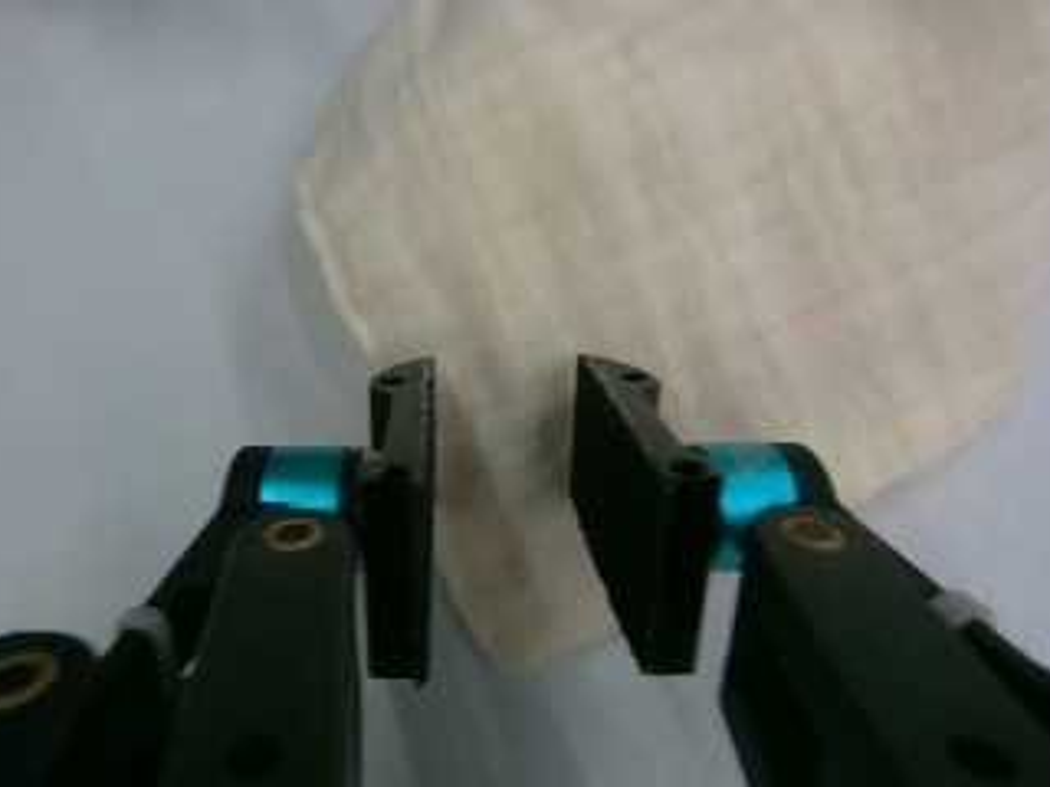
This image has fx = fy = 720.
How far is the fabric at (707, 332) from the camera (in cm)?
13.1
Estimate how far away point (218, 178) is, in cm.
15.8
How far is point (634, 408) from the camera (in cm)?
8.4
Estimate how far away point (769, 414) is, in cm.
11.6
